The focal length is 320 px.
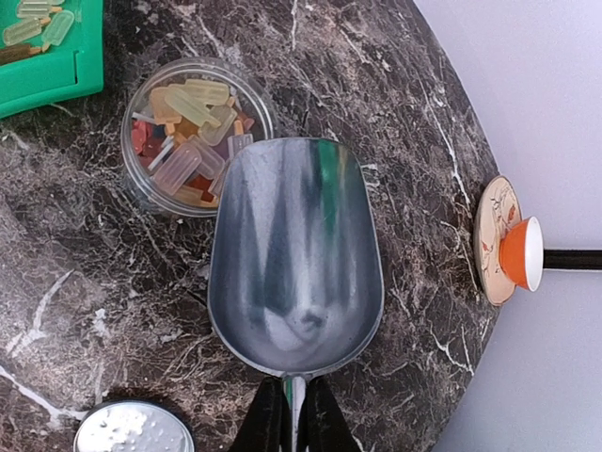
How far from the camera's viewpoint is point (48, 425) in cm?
14.0

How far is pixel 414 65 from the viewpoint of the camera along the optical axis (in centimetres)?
35.3

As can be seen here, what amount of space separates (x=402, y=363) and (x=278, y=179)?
29.4 cm

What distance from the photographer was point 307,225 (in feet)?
0.335

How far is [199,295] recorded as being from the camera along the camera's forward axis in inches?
8.10

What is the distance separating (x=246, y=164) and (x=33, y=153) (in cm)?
14.5

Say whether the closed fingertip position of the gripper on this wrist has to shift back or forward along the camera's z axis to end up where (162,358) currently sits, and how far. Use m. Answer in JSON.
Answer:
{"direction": "forward", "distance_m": 0.095}

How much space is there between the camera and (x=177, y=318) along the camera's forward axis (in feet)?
0.646

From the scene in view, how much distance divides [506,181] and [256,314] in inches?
20.11

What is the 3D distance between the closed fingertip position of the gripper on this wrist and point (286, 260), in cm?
4.2

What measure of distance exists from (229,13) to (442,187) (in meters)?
0.305

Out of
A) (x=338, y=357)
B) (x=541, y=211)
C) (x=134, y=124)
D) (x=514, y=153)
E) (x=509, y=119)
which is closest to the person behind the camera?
(x=338, y=357)

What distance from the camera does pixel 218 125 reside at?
171mm

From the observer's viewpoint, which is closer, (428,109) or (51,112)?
(51,112)

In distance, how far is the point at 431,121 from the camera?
1.190ft

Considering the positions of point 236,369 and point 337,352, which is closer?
point 337,352

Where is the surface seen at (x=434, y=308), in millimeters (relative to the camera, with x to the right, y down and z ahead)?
(169, 97, 351)

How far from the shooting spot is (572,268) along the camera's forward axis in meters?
0.490

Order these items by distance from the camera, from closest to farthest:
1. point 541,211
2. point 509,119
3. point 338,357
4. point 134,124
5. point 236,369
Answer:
point 338,357, point 134,124, point 236,369, point 509,119, point 541,211

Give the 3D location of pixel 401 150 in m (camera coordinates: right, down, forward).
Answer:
(0.116, -0.081, 0.324)

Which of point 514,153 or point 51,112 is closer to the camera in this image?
point 51,112

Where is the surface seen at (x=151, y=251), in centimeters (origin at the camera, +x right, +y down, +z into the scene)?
(-8.8, 1.6, 19.0)

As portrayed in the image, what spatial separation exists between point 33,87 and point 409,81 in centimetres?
36.9

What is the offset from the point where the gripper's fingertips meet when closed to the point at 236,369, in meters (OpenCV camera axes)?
(-0.041, 0.052, 0.124)

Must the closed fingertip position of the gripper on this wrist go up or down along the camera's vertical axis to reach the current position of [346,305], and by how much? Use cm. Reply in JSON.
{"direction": "up", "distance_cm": 2.8}

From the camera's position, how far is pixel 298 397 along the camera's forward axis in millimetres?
79

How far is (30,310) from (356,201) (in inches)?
7.56
